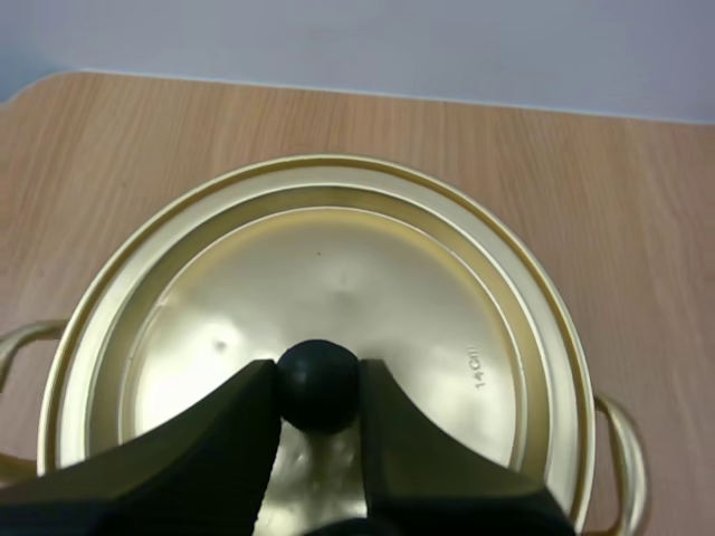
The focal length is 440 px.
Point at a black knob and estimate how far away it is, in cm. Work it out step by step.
Position in the image: (317, 393)
Edges: (317, 340), (317, 433)
Span in pixels = 433 - 340 = 93 px
True span ≈ 2.5 cm
Distance from the camera = focal length · true span / span in pixels = 440 · 2.5 / 93 = 11.8 cm
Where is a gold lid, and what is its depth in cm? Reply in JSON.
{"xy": [336, 269], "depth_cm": 14.8}
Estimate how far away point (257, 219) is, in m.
0.154
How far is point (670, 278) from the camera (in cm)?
25.7
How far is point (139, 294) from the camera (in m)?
0.144
